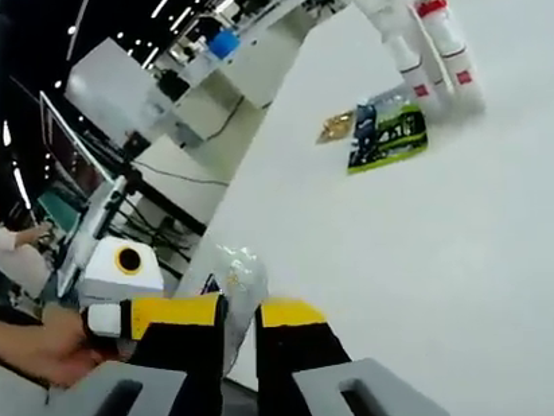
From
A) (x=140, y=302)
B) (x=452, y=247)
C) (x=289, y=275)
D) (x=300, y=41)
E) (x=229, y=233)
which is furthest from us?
(x=300, y=41)

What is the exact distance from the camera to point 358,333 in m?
0.227

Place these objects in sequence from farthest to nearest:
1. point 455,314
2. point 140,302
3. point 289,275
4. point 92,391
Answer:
point 289,275
point 455,314
point 140,302
point 92,391

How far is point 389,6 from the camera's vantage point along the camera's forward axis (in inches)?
8.89

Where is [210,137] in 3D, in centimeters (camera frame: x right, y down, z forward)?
(-91.5, -96.5, 377.0)

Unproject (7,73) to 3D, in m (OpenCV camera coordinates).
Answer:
(-3.323, -1.574, 2.010)

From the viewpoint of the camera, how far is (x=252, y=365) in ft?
0.900

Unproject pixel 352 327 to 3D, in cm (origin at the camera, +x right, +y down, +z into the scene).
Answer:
(7.0, 10.8, 23.4)

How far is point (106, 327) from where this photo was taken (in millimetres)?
153

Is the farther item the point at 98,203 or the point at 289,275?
the point at 98,203

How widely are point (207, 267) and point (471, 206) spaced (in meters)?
0.388

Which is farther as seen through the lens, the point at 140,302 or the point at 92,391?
the point at 140,302

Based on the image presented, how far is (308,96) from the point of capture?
0.605 meters

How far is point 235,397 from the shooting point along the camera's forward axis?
254mm

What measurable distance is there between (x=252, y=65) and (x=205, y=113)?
3.782 feet

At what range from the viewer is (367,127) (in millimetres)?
387

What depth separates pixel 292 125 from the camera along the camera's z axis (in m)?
0.572

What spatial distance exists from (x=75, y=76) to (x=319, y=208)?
4.865m

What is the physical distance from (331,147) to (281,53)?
2.454 m

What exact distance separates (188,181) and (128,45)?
13.946ft

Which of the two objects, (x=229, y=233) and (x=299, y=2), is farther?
(x=299, y=2)

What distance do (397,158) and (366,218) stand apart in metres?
0.084

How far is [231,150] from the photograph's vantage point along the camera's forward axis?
2.937 m
